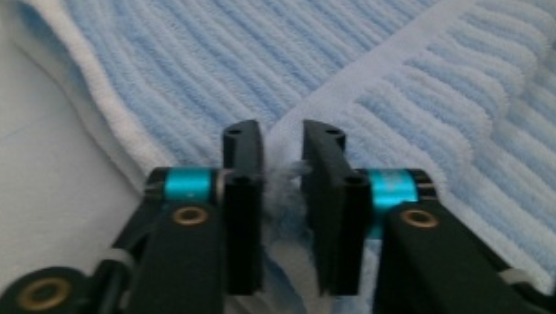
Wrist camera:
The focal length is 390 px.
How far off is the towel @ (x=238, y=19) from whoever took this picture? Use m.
The depth is 0.151 m.
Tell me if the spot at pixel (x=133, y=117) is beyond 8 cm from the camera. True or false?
true
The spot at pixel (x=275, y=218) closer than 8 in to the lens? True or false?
true
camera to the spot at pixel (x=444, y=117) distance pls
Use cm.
Roughly 14.7 cm from the viewpoint.
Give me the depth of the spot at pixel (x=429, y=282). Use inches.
Around 2.3 in.
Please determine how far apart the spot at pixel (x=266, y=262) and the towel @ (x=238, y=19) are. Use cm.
About 9.9 cm apart.
